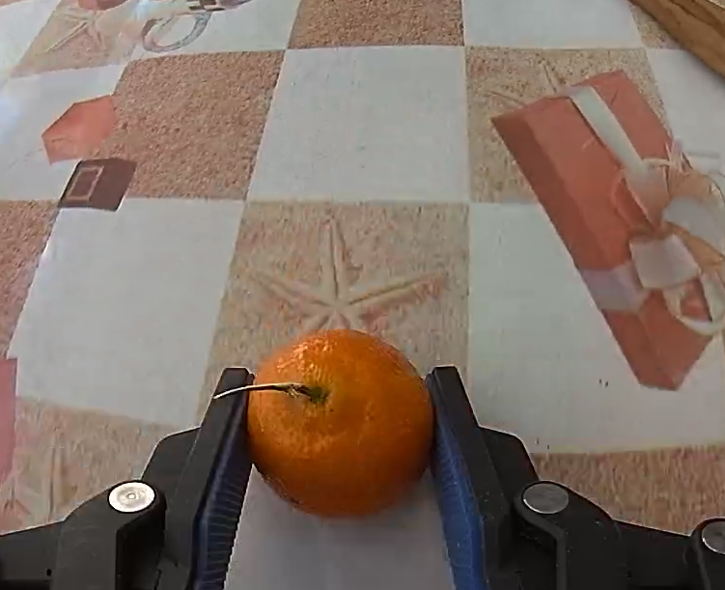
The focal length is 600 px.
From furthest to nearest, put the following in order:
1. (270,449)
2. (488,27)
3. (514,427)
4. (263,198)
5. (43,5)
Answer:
(43,5), (488,27), (263,198), (514,427), (270,449)

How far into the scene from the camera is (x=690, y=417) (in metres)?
0.120

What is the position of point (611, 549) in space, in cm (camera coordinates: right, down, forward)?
(3.2, 3.4, 6.8)

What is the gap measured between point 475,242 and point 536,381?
1.55 inches

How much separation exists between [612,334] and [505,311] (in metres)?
0.027

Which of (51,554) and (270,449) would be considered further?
(270,449)

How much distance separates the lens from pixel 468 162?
6.34 inches

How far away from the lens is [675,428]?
0.120 metres

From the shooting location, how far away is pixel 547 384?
130mm

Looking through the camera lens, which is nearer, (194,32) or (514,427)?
(514,427)

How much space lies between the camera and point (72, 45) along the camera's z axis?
21.5 cm

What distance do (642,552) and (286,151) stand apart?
141 millimetres

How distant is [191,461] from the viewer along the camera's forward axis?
8.8 centimetres

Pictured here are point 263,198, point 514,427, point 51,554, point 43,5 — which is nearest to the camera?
point 51,554

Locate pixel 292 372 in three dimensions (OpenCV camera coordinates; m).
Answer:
(-0.013, 0.014, 0.107)

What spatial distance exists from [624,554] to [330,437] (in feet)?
0.170

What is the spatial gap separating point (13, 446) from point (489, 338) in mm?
125

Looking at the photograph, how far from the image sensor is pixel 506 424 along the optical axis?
12.7 centimetres

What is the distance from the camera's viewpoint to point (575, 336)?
0.134 meters

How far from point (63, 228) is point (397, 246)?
10.3 cm

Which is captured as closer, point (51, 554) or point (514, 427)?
point (51, 554)

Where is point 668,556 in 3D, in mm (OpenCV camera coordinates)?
(44, 38, 72)

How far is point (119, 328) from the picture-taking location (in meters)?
0.148
